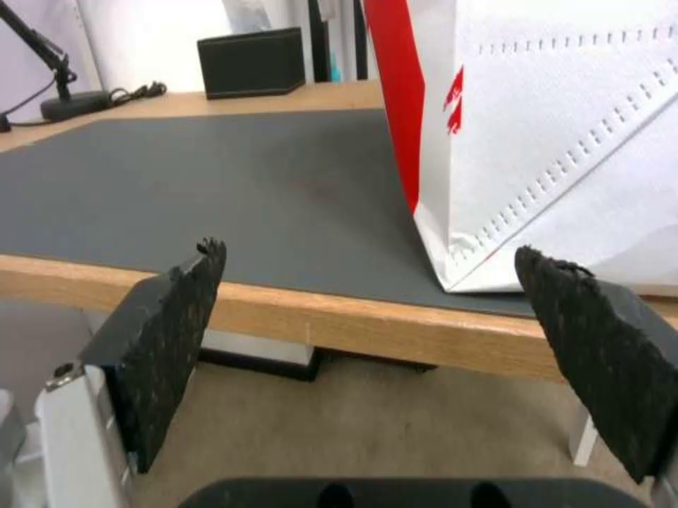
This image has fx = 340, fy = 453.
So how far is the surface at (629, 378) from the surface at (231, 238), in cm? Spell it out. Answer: Twenty-six centimetres
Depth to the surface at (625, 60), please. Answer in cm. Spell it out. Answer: Sixteen centimetres
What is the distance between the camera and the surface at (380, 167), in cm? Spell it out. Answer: Thirty-seven centimetres
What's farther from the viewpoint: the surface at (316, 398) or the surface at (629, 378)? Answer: The surface at (316, 398)
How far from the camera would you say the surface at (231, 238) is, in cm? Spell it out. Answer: Twenty-eight centimetres
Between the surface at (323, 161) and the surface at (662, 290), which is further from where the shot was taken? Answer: The surface at (323, 161)
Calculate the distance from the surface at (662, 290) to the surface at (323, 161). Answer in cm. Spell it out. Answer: Thirty centimetres
